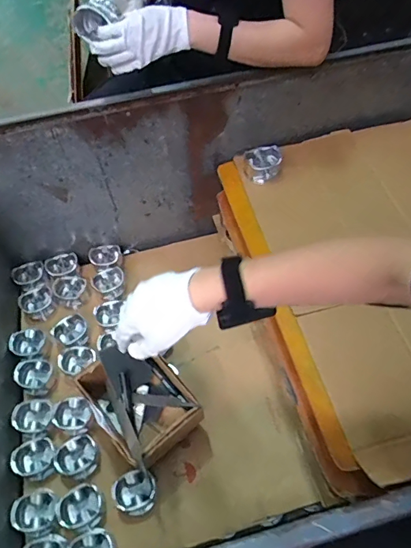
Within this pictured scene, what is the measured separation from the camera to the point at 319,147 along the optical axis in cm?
88.6

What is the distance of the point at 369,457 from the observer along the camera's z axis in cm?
58.5

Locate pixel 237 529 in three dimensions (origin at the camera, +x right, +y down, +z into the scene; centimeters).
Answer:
(5.7, 45.9, 77.2)

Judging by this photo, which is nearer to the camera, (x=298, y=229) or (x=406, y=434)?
(x=406, y=434)

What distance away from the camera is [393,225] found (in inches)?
35.29

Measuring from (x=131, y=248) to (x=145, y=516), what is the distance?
0.59 metres

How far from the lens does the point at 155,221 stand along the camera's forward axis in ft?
3.38

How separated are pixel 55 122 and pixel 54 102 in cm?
98.0

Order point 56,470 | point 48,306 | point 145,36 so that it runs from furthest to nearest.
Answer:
point 48,306, point 56,470, point 145,36

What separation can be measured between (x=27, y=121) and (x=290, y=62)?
49.6 centimetres

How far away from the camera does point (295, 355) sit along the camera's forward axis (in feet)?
2.24

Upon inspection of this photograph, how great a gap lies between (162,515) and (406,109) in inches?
38.73

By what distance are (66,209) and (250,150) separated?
42.1 cm

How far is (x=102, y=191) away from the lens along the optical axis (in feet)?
3.04

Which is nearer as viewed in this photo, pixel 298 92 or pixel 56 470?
pixel 56 470

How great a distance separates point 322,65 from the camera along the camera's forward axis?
0.84m

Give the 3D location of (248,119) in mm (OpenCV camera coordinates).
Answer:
(88, -317, 883)

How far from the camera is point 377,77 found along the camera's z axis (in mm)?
863

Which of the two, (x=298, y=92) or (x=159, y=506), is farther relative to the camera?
(x=298, y=92)

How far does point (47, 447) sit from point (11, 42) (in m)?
1.94

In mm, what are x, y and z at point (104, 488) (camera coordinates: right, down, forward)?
(-185, 393, 788)

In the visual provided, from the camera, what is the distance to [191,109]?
819mm

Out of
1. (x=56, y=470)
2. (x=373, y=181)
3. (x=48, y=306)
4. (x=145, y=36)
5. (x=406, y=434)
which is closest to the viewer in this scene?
(x=406, y=434)
